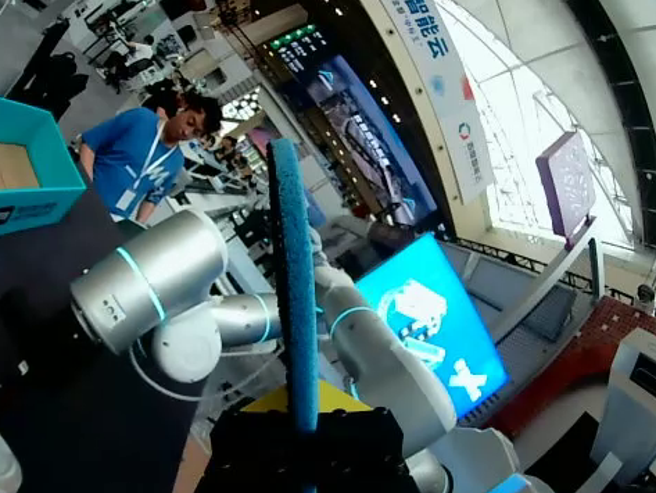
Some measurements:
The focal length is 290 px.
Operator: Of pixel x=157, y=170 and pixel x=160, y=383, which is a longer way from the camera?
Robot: pixel x=157, y=170
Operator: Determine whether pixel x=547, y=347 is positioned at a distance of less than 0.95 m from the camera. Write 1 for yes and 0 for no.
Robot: 0
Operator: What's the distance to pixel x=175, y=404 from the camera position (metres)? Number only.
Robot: 0.60
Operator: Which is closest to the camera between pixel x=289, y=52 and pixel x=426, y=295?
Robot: pixel x=426, y=295
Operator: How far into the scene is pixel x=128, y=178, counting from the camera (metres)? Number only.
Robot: 1.11
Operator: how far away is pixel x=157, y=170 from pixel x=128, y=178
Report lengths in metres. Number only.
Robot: 0.17
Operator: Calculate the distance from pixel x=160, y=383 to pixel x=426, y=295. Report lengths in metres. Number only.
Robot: 1.27
